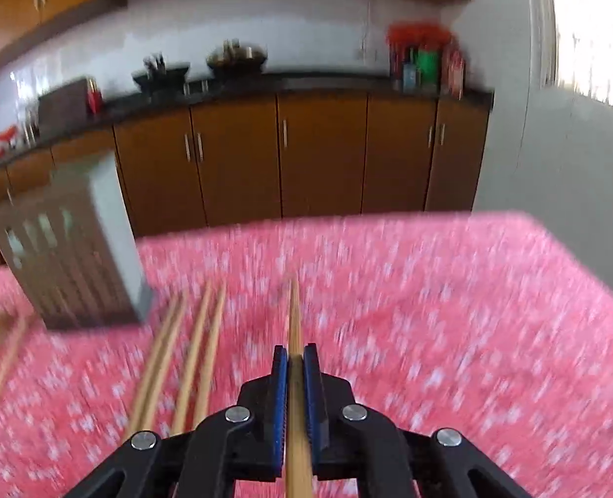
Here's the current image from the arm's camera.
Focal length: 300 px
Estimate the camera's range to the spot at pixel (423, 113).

1.37 m.

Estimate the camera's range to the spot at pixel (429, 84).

1.58 m.

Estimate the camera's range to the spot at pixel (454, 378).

0.20 m.

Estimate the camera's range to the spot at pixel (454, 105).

1.36 m.

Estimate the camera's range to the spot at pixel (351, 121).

1.35 m.

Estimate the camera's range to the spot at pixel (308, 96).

1.26 m.

